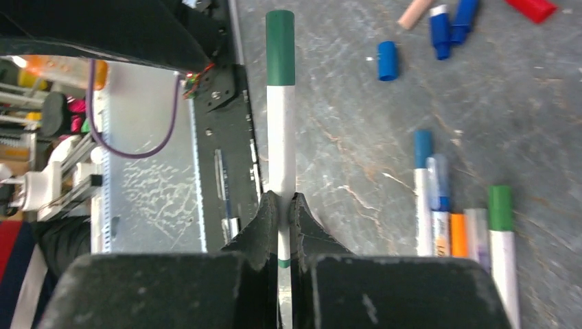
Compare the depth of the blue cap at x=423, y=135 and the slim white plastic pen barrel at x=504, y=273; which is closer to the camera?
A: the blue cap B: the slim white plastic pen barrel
B

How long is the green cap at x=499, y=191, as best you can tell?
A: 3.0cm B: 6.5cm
A

